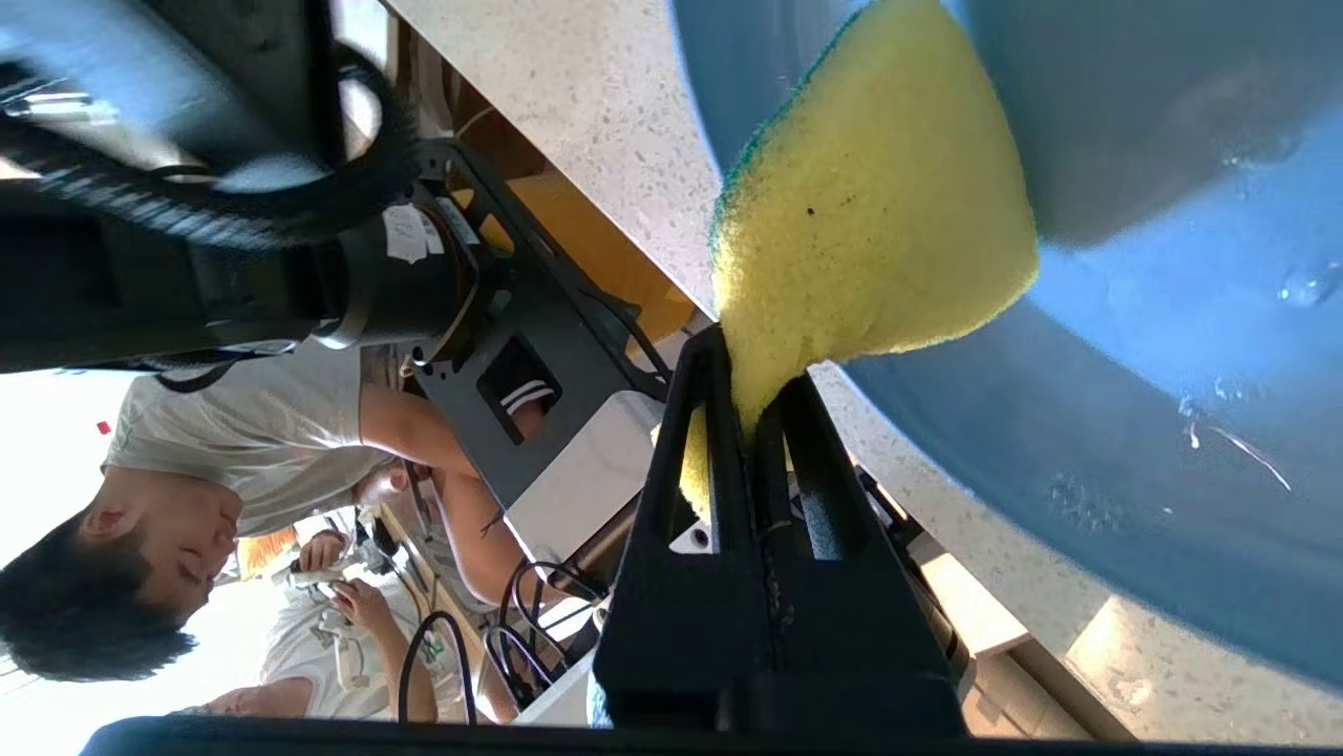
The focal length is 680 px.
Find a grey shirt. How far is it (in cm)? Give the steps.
Location: (258, 434)
Edges: (138, 469), (358, 422)
Span in the image = √((358 − 138)² + (469 − 422)²) = 225 px
True span ≈ 29.0 cm
Depth = focal length × true span ÷ span in the image = 680 × 29.0 ÷ 225 = 87.6 cm
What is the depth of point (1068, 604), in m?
0.226
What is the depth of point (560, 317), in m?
0.402
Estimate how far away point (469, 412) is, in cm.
44.9
